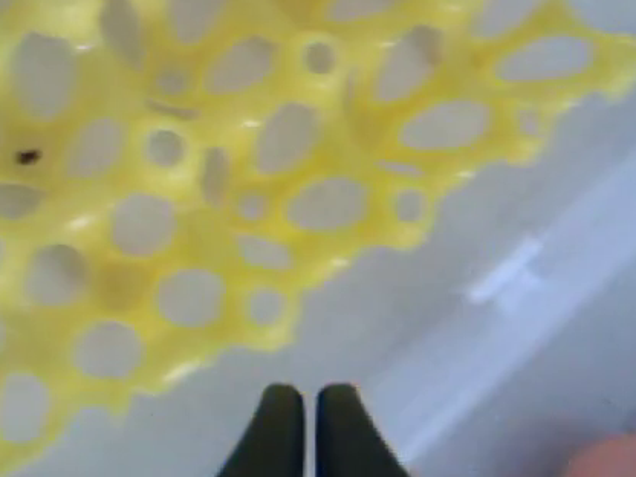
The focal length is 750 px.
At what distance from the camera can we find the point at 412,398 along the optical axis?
0.249 m

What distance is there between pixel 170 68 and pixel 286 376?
3.97 inches

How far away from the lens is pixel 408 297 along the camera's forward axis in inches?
10.00

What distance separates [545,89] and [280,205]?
9.6cm

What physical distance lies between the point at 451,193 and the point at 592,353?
7.8cm

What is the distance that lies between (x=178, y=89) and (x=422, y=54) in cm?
8.0

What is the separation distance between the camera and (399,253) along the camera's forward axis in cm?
25.5

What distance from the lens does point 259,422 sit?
10.1 cm

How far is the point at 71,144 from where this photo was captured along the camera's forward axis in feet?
0.712

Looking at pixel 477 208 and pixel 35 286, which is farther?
pixel 477 208

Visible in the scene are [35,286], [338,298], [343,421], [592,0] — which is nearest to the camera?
[343,421]

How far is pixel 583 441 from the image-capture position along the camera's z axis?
267 millimetres

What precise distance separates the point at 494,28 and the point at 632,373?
0.441 ft

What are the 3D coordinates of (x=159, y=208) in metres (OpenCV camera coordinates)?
(-0.047, -0.009, 0.223)

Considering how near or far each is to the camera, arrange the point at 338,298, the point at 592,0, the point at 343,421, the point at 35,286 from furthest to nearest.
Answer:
the point at 592,0 → the point at 338,298 → the point at 35,286 → the point at 343,421

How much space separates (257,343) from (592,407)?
135mm

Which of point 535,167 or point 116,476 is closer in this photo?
point 116,476

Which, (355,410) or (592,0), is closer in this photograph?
(355,410)

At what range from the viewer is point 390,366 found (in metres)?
0.248

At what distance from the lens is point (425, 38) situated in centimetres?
24.4

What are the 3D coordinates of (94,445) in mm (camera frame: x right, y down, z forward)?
(-64, 59, 216)

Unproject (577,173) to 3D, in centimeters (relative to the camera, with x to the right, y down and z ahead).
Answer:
(9.7, -2.4, 28.2)

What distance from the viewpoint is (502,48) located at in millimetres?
254
